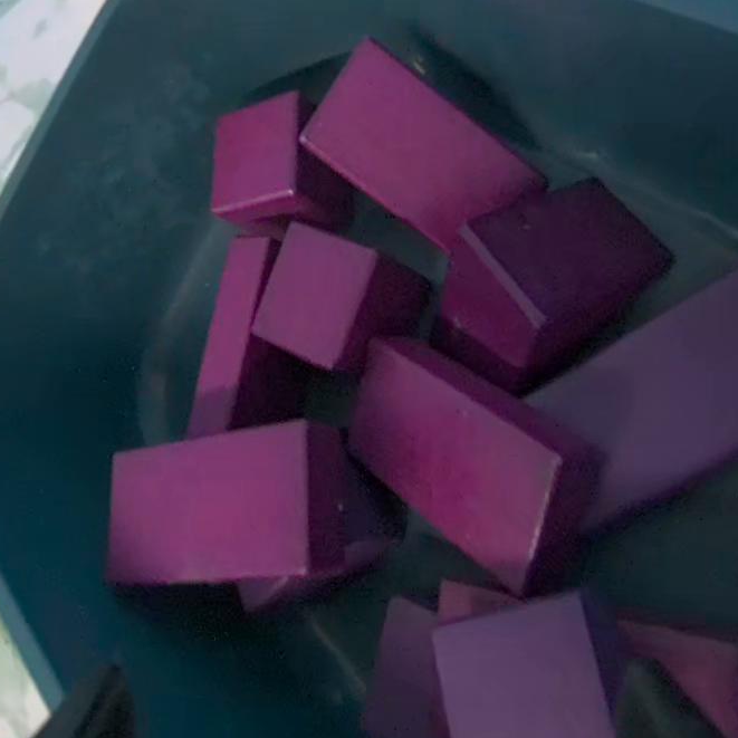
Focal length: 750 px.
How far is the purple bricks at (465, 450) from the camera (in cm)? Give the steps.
Physical span ≈ 5.4 cm
Edge pixels: (367, 370), (571, 537)
Apparent span = √((571 - 367)² + (537 - 370)²) = 264 px
Depth = focal length × physical span / apparent span = 750 × 5.4 / 264 = 15.3 cm
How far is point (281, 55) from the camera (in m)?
0.215
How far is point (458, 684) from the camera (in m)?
0.133
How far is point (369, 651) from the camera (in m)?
0.182
